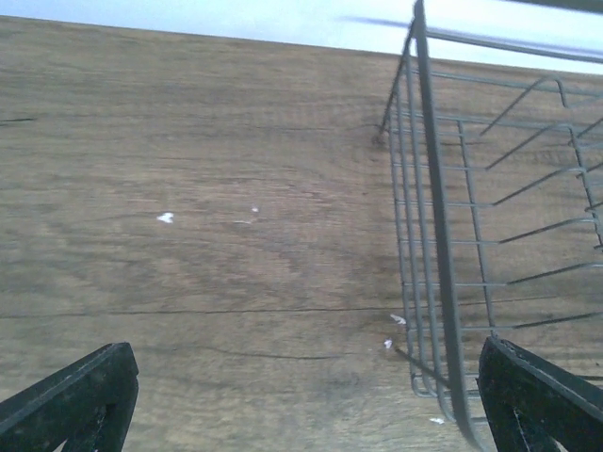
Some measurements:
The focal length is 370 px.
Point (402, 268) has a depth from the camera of 27.6 cm.
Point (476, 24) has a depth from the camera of 30.5 cm.
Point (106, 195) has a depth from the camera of 26.1 cm.
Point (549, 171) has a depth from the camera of 32.5 cm.
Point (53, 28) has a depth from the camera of 29.1 cm.
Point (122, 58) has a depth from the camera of 29.3 cm.
